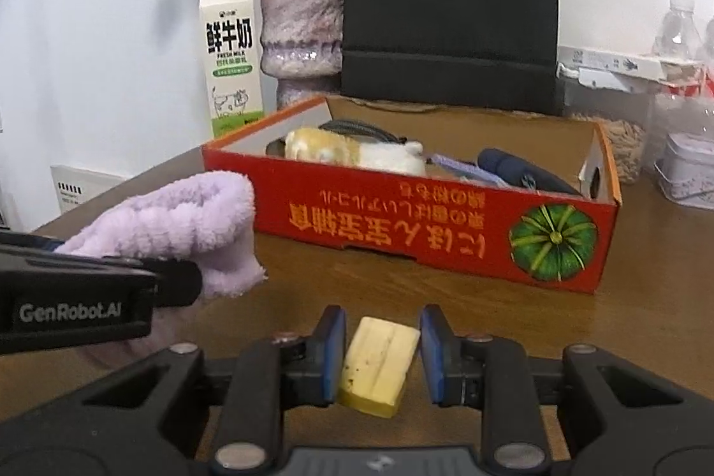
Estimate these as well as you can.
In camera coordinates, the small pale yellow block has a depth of 11 cm.
